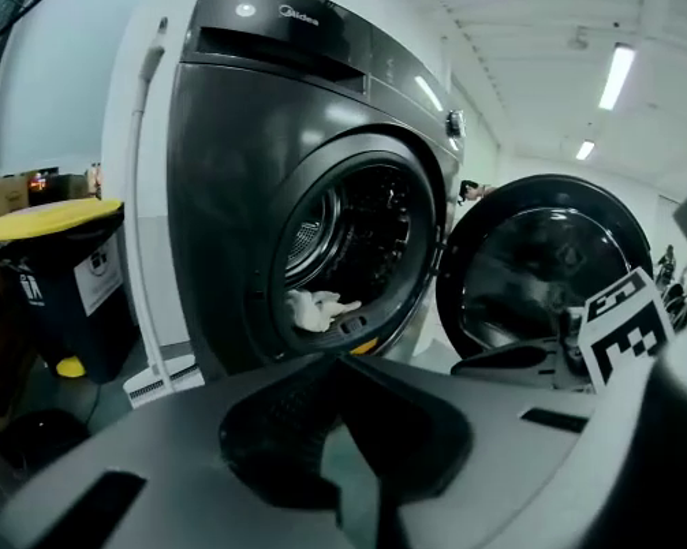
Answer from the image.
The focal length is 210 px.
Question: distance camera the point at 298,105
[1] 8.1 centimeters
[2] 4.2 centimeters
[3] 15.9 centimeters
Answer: [3] 15.9 centimeters

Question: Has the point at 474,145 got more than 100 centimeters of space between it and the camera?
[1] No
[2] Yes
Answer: [2] Yes

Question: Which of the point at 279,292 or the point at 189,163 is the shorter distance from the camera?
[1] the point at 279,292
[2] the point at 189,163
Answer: [2] the point at 189,163

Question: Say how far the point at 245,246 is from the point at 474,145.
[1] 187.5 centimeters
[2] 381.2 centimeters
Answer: [2] 381.2 centimeters

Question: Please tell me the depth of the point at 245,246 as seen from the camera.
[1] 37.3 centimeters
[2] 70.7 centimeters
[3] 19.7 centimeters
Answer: [3] 19.7 centimeters

